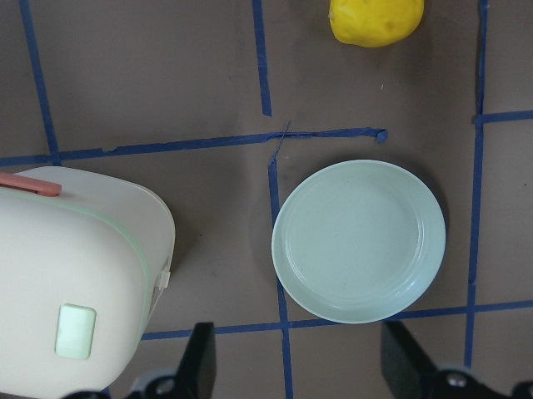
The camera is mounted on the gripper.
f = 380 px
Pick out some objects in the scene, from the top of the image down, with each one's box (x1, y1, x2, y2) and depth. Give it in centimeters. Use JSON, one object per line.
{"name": "yellow object", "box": [329, 0, 424, 47], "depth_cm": 35.7}
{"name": "light green plate", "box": [271, 160, 446, 323], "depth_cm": 45.9}
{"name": "white toaster", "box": [0, 166, 175, 398], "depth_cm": 27.5}

